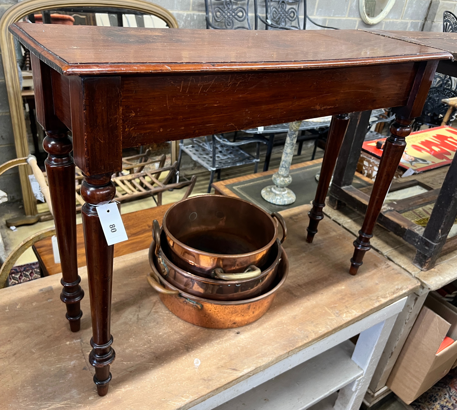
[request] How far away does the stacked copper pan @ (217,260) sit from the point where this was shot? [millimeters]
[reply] About 1501 millimeters.
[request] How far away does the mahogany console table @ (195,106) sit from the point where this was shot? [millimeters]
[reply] About 1210 millimeters.
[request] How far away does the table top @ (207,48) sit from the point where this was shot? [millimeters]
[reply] About 1302 millimeters.
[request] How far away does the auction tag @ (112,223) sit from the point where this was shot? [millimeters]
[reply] About 1212 millimeters.
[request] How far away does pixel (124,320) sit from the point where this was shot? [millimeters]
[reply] About 1616 millimeters.
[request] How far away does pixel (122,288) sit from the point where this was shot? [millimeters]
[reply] About 1728 millimeters.
